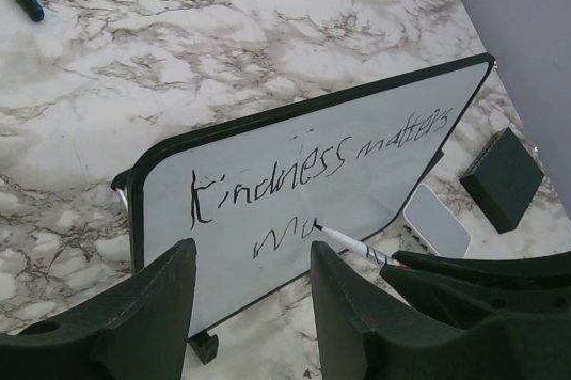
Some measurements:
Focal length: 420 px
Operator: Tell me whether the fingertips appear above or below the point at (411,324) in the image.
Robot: Above.
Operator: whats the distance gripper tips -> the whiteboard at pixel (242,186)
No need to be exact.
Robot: 75 mm.
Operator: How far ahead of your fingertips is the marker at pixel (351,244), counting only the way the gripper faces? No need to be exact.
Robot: 94 mm.
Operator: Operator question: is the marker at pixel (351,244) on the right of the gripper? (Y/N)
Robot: Y.
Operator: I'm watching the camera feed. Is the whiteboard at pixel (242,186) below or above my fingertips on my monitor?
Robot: Above.
